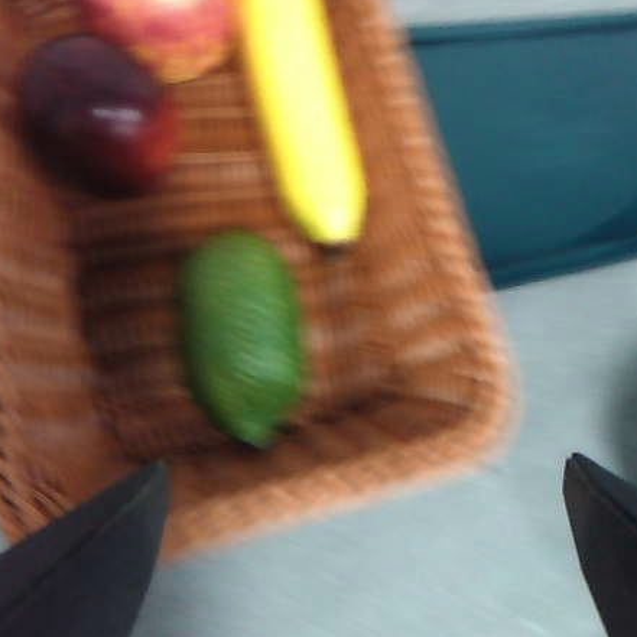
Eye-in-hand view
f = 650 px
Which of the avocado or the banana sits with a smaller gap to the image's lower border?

the avocado

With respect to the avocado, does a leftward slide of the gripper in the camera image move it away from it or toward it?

toward it

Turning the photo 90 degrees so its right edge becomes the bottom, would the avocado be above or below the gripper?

above

